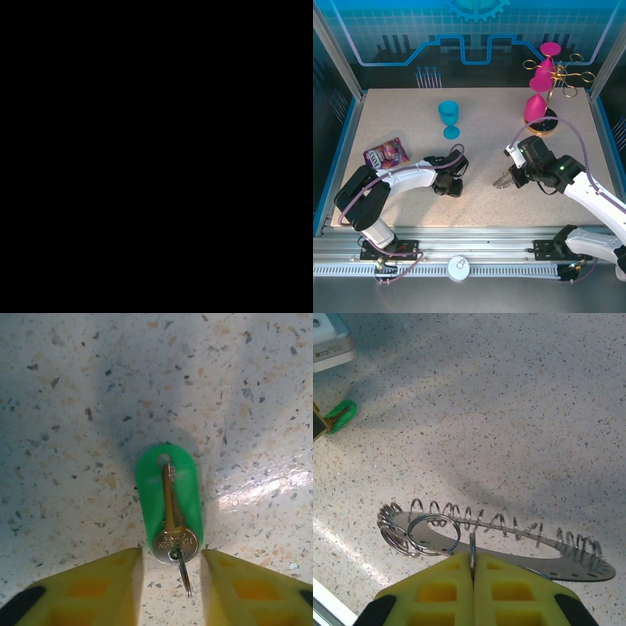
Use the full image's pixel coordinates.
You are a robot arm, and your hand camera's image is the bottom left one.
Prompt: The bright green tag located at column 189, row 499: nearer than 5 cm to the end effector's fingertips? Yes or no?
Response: Yes.

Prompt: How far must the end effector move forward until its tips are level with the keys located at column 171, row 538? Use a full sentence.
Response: The gripper's remaining advance to be level with the keys located at column 171, row 538 is 0.006 m.

